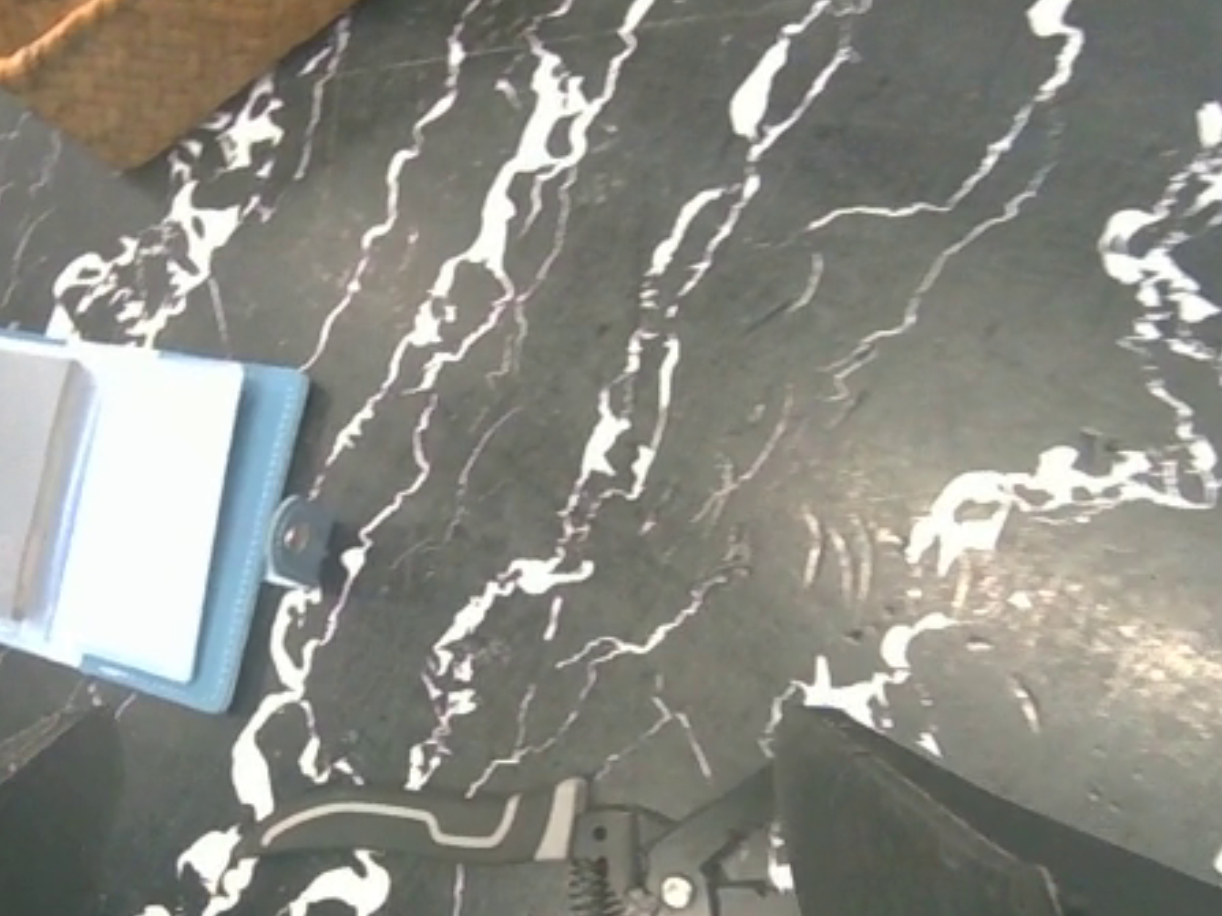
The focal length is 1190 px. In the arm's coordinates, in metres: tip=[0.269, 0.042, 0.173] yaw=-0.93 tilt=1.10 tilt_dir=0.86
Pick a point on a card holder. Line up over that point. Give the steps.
Card holder: at (80, 504)
Going straight down, the gripper lands at: (685, 754)
Gap right in the image ≈ -0.184 m
Gap up in the image ≈ 0.081 m
Image right, in the arm's axes = (cos(yaw), sin(yaw)) = (cos(-0.93), sin(-0.93)) = (0.598, -0.802)
Image up, in the arm's axes = (-sin(yaw), cos(yaw)) = (0.802, 0.598)
Move = gap right × image right + gap up × image up = -0.184 × (0.598, -0.802) + 0.081 × (0.802, 0.598) = (-0.045, 0.196) m
New position = tip + move = (0.269, 0.042) + (-0.045, 0.196) = (0.224, 0.238) m
Length of the move = √((-0.045)² + 0.196²) = 0.201 m
Lined up already (within 0.02 m)? 0.201 ≥ 0.02, so no
